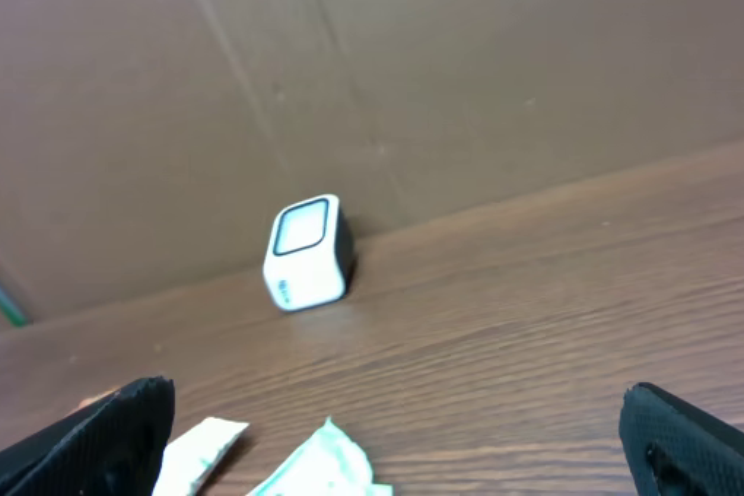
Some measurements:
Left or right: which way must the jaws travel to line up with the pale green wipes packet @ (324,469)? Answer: Left
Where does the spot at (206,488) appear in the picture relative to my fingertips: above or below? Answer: Below
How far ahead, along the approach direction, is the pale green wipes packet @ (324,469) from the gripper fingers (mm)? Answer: About 136 mm
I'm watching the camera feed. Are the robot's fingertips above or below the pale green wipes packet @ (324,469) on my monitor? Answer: Above
